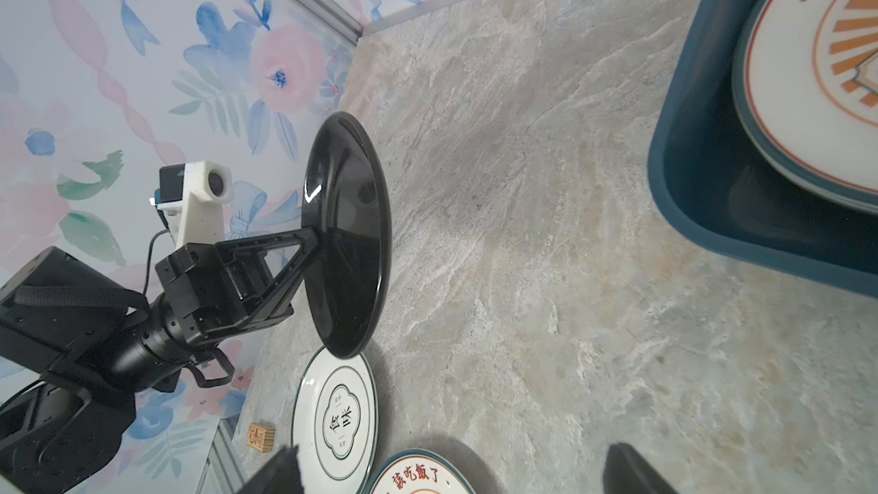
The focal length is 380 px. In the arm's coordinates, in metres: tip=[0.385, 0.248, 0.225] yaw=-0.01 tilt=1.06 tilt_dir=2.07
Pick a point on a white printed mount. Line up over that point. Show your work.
White printed mount: at (192, 214)
Where the gripper would land: (659, 438)
Gap right in the picture ~ -0.266 m
Gap up in the picture ~ 0.159 m
Picture right, in the arm's axes = (cos(yaw), sin(yaw)) = (cos(-0.01), sin(-0.01)) = (1.000, -0.010)
Picture up, in the arm's axes = (-sin(yaw), cos(yaw)) = (0.010, 1.000)
Move = gap right * picture right + gap up * picture up = -0.266 * (1.000, -0.010) + 0.159 * (0.010, 1.000) = (-0.264, 0.162) m
New position = tip + move = (0.385, 0.248) + (-0.264, 0.162) = (0.121, 0.410) m
Length of the move = sqrt((-0.264)**2 + 0.162**2) = 0.310 m
Lined up before moving (within 0.02 m)? 0.310 >= 0.02, so no
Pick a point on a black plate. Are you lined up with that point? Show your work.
Black plate: at (347, 207)
Where the gripper would land: (659, 438)
Gap right in the picture ~ -0.133 m
Gap up in the picture ~ 0.141 m
Picture right, in the arm's axes = (cos(yaw), sin(yaw)) = (cos(-0.01), sin(-0.01)) = (1.000, -0.010)
Picture up, in the arm's axes = (-sin(yaw), cos(yaw)) = (0.010, 1.000)
Move = gap right * picture right + gap up * picture up = -0.133 * (1.000, -0.010) + 0.141 * (0.010, 1.000) = (-0.132, 0.142) m
New position = tip + move = (0.385, 0.248) + (-0.132, 0.142) = (0.253, 0.390) m
Length of the move = sqrt((-0.132)**2 + 0.142**2) = 0.194 m
Lined up (within 0.02 m)? 0.194 >= 0.02, so no
